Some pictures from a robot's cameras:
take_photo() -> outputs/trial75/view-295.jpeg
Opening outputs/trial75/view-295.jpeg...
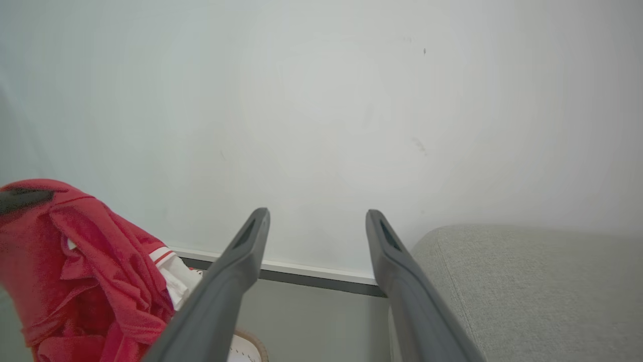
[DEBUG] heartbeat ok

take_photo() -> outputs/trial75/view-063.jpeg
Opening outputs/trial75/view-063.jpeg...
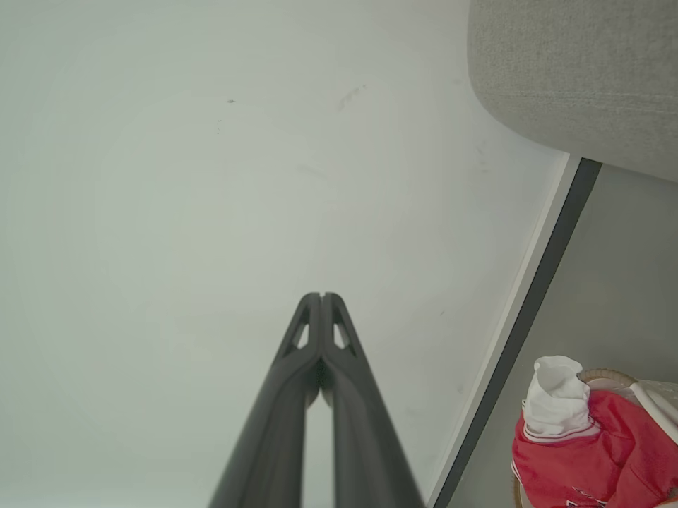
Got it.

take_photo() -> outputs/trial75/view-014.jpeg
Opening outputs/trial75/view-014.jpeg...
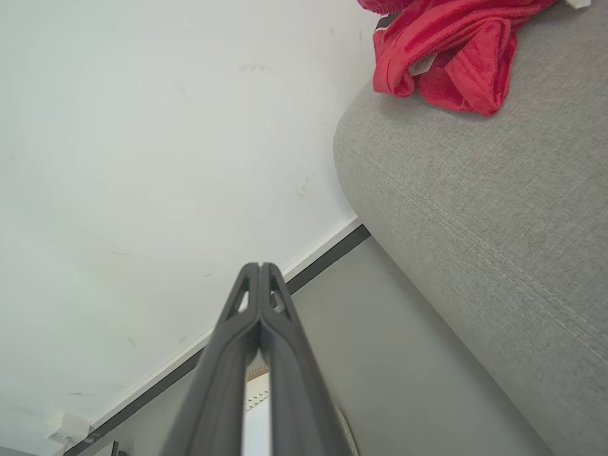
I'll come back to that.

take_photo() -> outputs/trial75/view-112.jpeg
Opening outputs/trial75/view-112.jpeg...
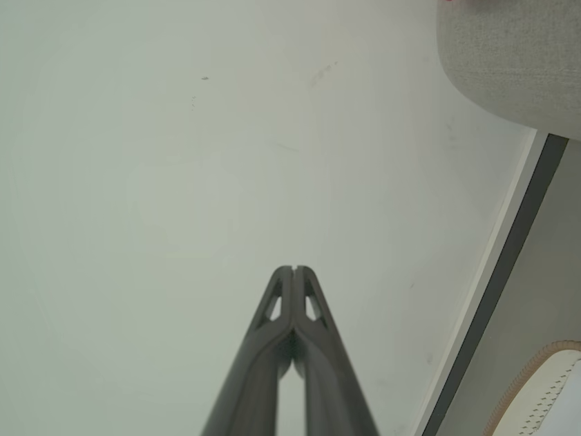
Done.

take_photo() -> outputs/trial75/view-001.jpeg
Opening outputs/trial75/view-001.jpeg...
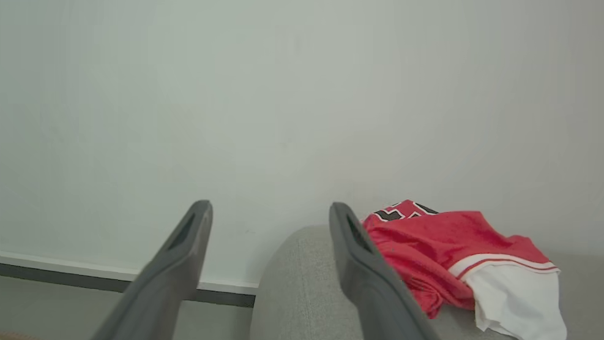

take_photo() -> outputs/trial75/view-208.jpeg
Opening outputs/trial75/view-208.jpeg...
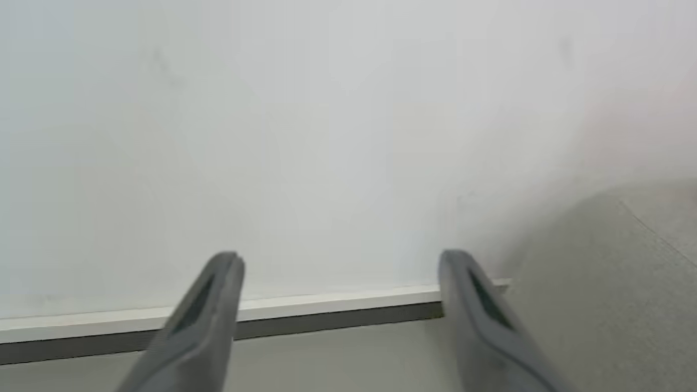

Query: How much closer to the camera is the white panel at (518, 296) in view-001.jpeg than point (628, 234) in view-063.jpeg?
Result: 23.4 cm.
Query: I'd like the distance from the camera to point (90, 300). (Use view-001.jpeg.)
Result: 60.6 cm.
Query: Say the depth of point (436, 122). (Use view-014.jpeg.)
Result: 28.1 cm.
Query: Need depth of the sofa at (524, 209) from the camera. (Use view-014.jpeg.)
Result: 19.7 cm.
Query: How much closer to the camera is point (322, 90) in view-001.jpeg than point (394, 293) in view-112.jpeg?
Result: 13.1 cm.
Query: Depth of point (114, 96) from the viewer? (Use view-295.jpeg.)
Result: 55.1 cm.
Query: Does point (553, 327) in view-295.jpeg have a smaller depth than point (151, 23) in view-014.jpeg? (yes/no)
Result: Yes.
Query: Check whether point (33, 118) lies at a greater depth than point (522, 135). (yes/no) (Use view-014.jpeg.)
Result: Yes.
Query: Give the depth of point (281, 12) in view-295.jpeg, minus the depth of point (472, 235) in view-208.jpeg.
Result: -28.4 cm.
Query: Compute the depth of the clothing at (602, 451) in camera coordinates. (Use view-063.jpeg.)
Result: 38.6 cm.
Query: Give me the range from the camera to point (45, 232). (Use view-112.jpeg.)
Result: 57.6 cm.
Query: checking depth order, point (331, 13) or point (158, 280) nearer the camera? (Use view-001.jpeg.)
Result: Point (158, 280).
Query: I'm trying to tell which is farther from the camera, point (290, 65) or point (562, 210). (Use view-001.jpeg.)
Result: Point (562, 210).
